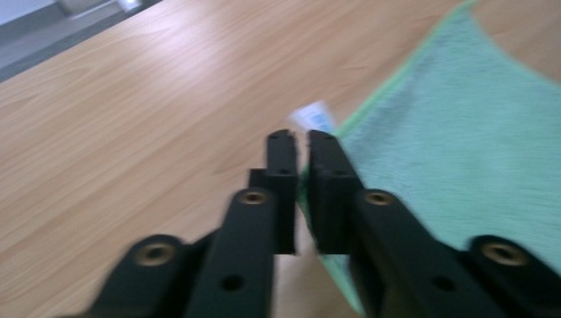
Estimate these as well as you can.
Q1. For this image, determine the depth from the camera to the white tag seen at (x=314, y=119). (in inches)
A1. About 8.9 inches

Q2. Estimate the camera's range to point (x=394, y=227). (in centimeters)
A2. About 6.6 centimeters

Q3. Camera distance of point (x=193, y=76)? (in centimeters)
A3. About 25.5 centimeters

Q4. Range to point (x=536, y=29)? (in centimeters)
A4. About 25.9 centimeters

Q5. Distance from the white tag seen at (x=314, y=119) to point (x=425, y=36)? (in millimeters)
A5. About 140 millimeters

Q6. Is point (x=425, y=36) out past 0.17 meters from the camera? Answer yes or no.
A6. Yes

